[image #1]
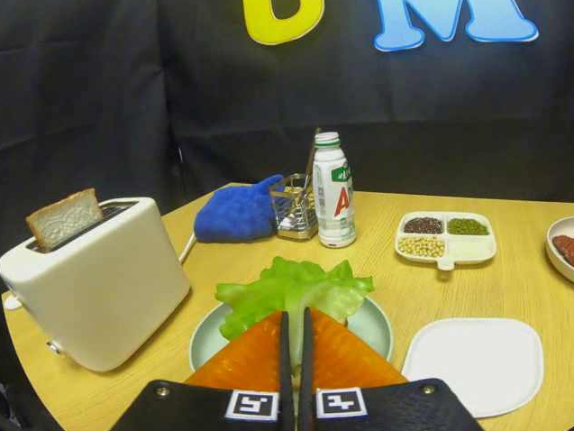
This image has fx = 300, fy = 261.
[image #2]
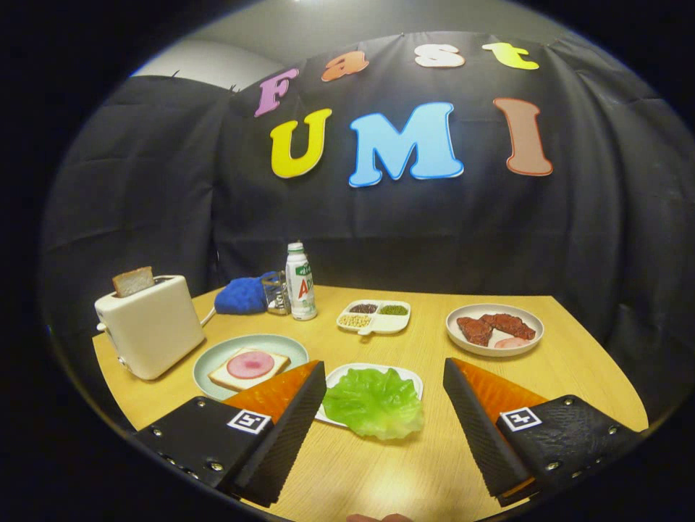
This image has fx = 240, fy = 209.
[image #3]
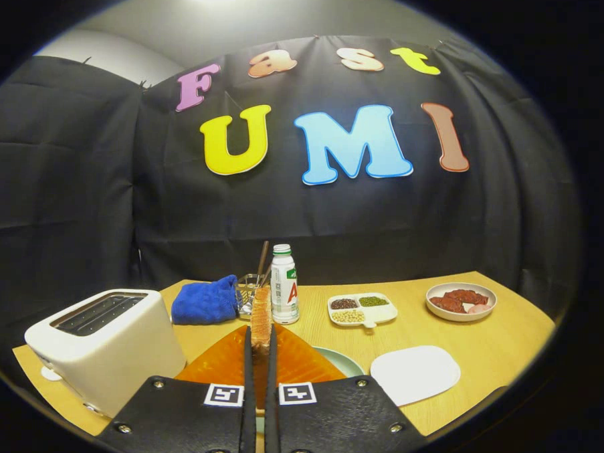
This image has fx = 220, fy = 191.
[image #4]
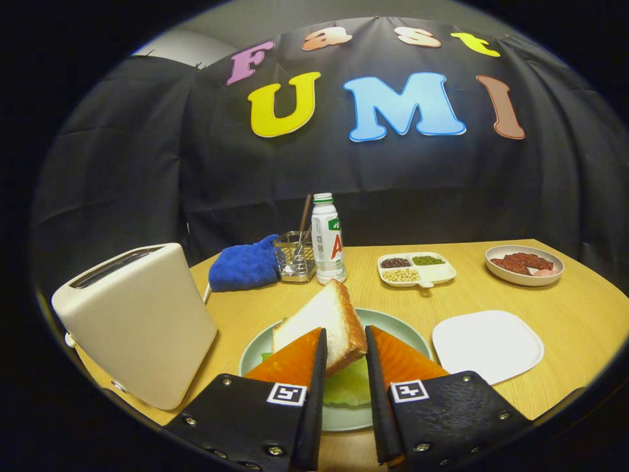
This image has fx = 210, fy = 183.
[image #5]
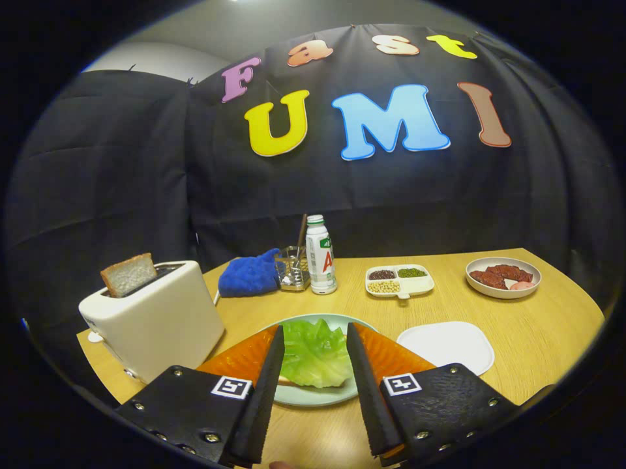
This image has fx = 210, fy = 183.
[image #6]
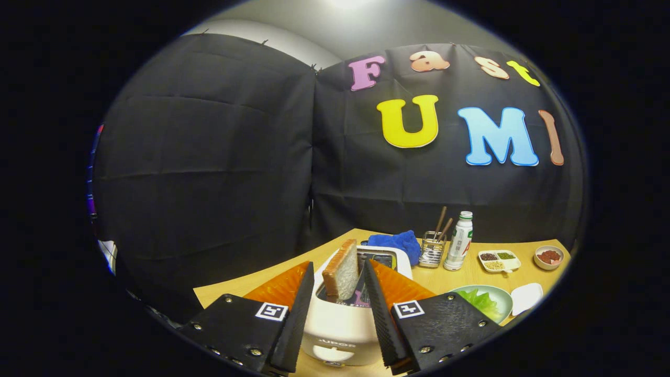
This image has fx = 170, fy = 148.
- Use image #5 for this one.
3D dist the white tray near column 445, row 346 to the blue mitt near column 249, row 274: 47 centimeters
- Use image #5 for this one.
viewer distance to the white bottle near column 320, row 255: 47 centimeters
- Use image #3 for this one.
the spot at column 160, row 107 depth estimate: 81 centimeters
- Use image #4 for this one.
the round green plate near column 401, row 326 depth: 22 centimeters
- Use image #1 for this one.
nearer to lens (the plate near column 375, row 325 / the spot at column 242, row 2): the plate near column 375, row 325
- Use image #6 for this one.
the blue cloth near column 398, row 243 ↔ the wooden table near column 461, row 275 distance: 24 centimeters
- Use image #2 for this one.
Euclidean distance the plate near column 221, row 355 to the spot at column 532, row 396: 44 centimeters
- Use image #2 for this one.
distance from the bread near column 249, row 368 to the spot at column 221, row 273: 102 centimeters
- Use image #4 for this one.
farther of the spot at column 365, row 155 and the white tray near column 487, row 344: the spot at column 365, row 155
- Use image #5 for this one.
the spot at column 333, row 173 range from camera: 69 centimeters
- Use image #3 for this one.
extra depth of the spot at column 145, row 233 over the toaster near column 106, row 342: 73 centimeters
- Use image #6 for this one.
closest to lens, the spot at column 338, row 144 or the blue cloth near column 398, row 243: the blue cloth near column 398, row 243
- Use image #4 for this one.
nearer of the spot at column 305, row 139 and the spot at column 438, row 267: the spot at column 438, row 267
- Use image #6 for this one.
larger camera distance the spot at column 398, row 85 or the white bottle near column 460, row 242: the spot at column 398, row 85
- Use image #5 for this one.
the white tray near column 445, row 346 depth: 22 centimeters
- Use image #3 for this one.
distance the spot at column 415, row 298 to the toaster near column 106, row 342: 66 centimeters
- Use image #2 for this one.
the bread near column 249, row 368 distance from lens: 30 centimeters
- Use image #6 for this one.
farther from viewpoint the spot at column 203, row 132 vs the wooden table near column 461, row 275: the spot at column 203, row 132
